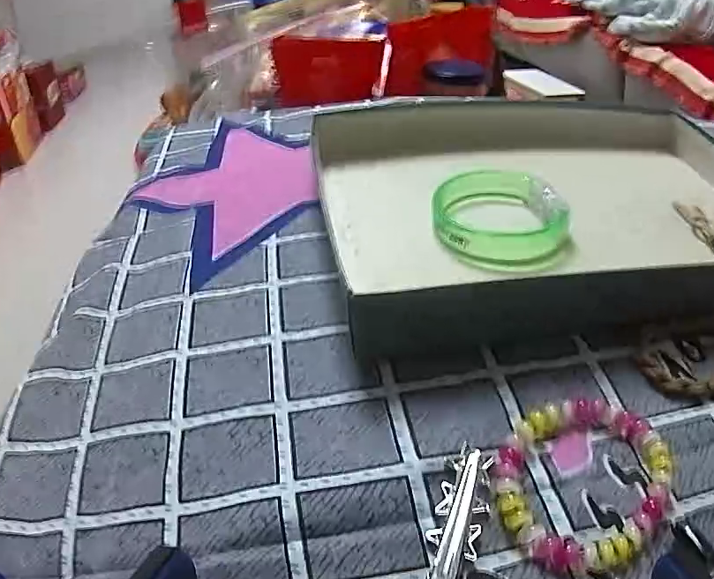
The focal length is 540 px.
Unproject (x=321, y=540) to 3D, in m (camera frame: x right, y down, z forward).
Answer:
(-0.013, 0.079, 0.160)

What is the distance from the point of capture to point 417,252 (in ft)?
0.915

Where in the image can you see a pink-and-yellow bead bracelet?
(584, 488)

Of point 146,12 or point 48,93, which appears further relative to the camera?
point 146,12

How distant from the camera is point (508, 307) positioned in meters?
0.210

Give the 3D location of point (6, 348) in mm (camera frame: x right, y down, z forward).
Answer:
(-873, 100, 1148)

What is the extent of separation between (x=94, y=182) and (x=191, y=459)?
1.920 meters

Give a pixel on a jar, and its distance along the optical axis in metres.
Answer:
(455, 77), 0.732 metres

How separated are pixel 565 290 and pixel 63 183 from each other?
6.848ft

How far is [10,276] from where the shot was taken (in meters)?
1.400

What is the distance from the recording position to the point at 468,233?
0.265m

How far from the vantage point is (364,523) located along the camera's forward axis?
16.4 cm

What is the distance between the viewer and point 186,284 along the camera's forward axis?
27.5cm

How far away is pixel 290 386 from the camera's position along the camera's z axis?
0.215 metres

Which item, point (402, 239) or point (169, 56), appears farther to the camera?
point (169, 56)

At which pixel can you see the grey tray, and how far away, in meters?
(593,312), 0.218 meters

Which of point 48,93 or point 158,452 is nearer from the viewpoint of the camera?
point 158,452

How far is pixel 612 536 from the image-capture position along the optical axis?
147 millimetres

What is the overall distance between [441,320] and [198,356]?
0.107 metres

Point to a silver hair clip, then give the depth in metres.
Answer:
[456, 541], 0.151 metres

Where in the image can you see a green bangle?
(502, 219)

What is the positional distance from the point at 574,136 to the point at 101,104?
2.920 m
